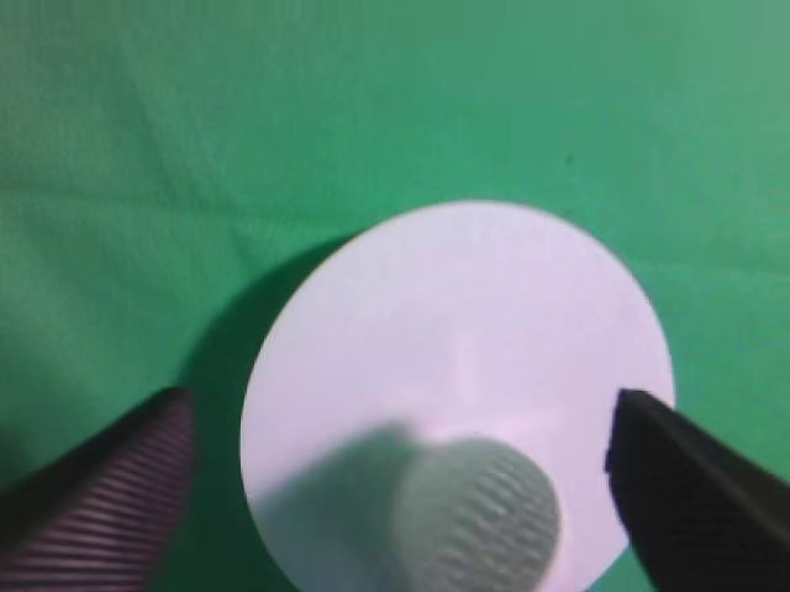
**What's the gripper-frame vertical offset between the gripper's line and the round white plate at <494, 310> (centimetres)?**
up by 0.5

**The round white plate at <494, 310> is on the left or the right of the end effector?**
right

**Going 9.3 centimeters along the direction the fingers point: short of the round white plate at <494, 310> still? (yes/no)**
no

